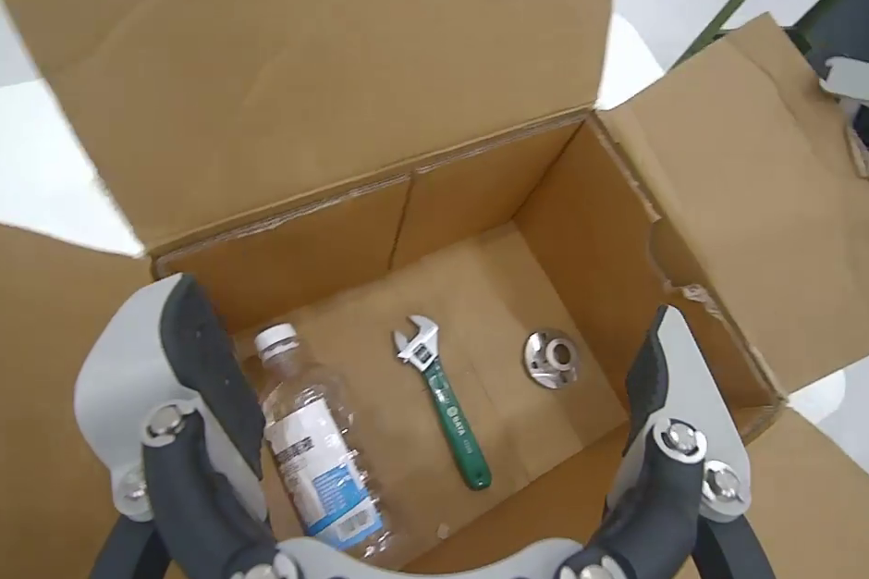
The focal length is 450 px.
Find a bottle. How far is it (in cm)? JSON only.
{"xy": [314, 434], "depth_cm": 28.7}
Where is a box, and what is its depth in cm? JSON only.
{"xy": [340, 75], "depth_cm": 21.6}
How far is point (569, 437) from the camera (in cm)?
38.9
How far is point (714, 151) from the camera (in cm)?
28.9
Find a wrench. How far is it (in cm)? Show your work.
Position in the image: (444, 401)
Edges: (415, 334), (470, 489)
Size in the image = sqrt((470 - 415)**2 + (489 - 334)**2) = 164 px
Actual size ~ 13.3 cm
Depth = focal length * actual size / size in the image = 450 * 13.3 / 164 = 36.5 cm
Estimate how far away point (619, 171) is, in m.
0.309
